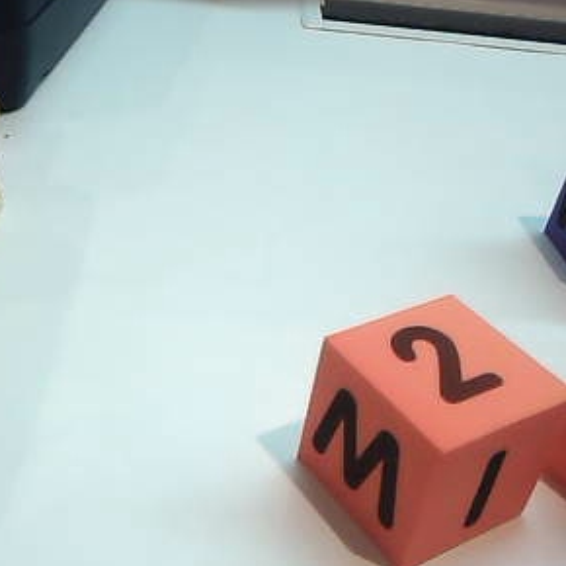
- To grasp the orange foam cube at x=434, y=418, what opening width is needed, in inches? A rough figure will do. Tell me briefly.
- Approximately 3 in.
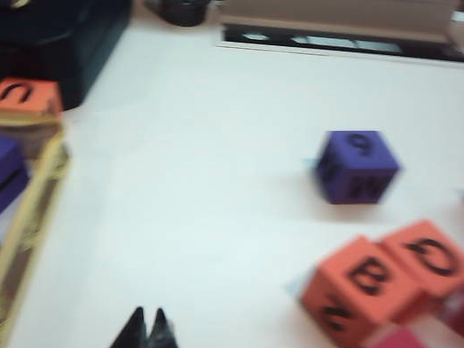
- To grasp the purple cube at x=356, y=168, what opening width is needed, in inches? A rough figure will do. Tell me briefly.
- Approximately 3 in.
